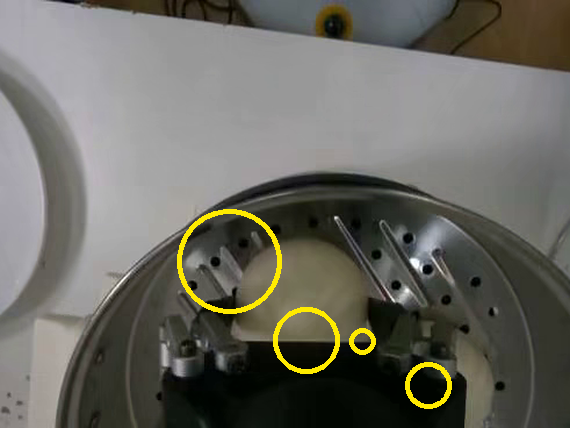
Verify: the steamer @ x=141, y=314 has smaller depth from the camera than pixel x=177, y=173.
yes
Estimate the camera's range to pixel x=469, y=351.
Approximately 241 mm.
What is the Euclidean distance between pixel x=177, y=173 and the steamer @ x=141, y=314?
They're about 175 mm apart.
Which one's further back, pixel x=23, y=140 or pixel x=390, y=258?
Pixel x=23, y=140 is more distant.
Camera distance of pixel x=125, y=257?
Roughly 407 mm.
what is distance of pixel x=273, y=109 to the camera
Close to 381 mm.
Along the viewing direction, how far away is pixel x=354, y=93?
378 mm from the camera.
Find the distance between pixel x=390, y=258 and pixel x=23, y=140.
361 mm
